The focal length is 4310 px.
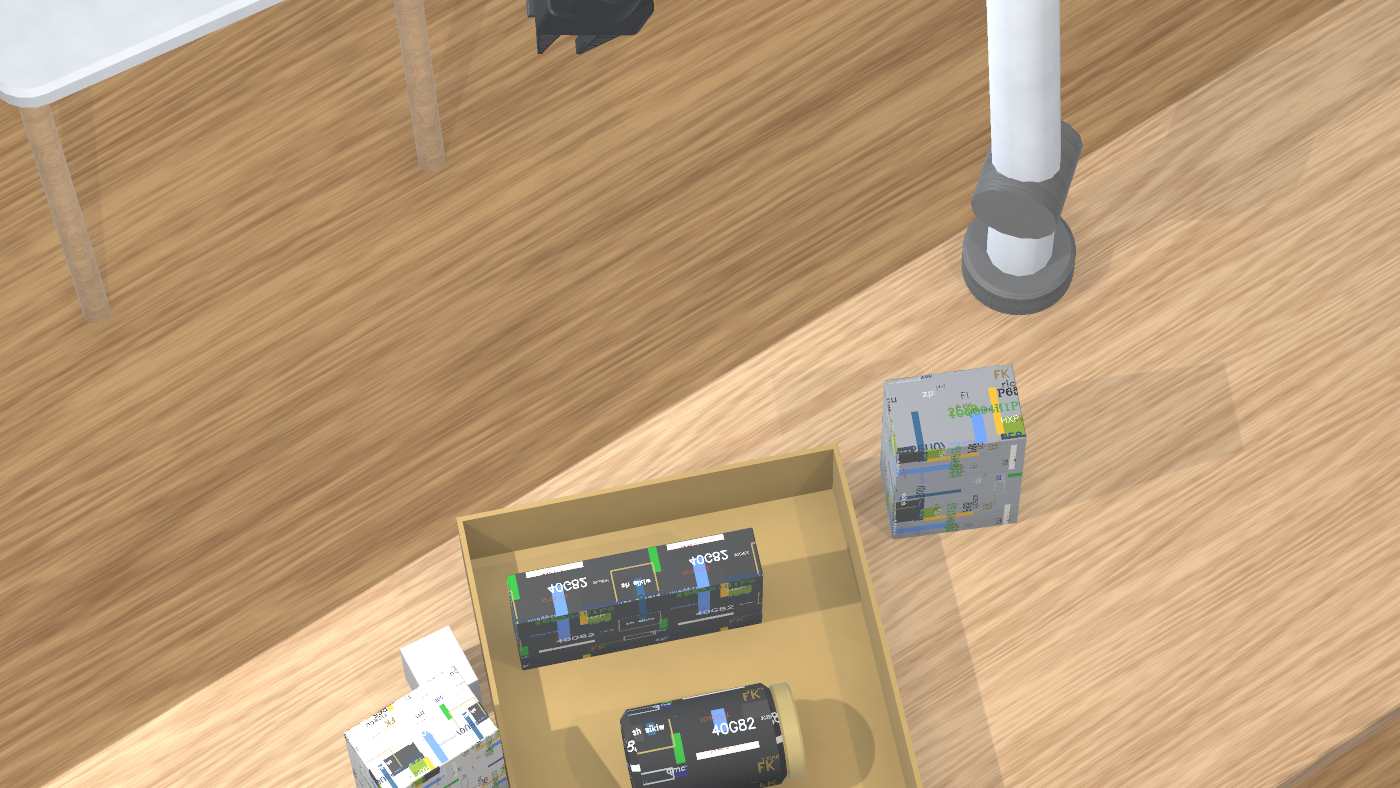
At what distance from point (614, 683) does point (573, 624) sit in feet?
0.280

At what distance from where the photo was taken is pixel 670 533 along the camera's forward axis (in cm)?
338.3

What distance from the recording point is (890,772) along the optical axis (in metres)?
3.289

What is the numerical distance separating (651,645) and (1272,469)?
0.511m

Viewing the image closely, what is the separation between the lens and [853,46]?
4530 millimetres

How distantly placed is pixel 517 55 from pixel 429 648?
1365mm

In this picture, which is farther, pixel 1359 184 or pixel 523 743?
pixel 1359 184

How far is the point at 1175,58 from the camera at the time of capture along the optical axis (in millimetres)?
4516

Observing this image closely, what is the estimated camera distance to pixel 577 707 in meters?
3.318

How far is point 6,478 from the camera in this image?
14.174 feet

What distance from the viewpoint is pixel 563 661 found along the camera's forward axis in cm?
333.3

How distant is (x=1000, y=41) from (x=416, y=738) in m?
0.662

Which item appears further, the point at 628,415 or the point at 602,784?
the point at 628,415

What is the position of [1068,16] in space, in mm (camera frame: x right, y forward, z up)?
(388, 4542, 398)

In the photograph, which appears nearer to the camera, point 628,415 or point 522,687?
point 522,687

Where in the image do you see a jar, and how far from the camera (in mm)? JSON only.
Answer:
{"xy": [715, 740], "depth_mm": 3222}

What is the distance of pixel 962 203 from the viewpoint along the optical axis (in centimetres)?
444.3

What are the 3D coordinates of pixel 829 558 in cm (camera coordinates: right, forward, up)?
(10.1, 337.1, -12.9)
